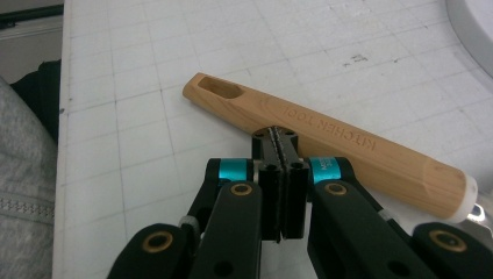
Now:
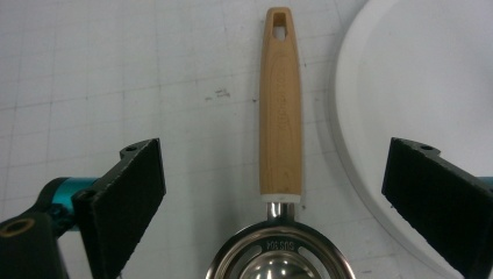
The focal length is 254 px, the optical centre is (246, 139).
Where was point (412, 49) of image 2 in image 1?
out of view
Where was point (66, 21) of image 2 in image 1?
[158, 17]
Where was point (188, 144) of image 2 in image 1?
[347, 108]
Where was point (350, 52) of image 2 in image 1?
[478, 2]
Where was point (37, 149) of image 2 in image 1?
[156, 141]
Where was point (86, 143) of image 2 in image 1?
[220, 126]
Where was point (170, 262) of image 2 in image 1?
hidden
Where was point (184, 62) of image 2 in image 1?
[303, 36]
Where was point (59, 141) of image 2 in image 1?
[183, 128]
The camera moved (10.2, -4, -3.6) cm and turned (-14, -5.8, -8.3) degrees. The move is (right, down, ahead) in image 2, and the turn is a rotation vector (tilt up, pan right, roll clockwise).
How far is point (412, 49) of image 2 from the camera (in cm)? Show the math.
In image 1: out of view, so can't triangulate
Depth ~ 14.7 cm
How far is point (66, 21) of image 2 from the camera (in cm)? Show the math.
In image 1: (158, 17)
Lens distortion: small
Without the rotation = (158, 17) rotated by (14, 5.8, 8.3) degrees = (199, -78)
Disparity in x = 199 - 66 = 133 px
Pixels from centre = 199 - 246 = -47 px
Depth = (focal length * move right - pixels from centre * move ahead) / disparity = (254 * 10.2 - (-47) * (-3.6)) / 133 = (2590.8 - 169.2) / 133 = 2421.6 / 133 = 18.2 cm
